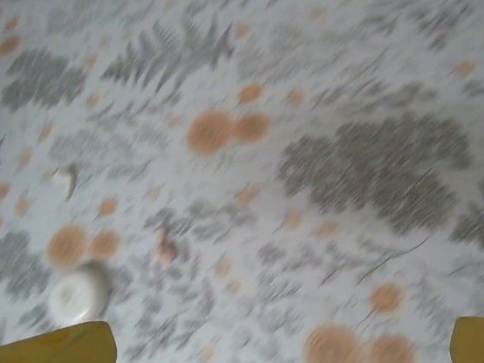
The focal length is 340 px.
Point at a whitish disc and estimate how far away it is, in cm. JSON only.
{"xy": [78, 294], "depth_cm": 28.4}
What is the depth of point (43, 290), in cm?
31.2
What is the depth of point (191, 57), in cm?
36.2
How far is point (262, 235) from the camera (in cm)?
28.2
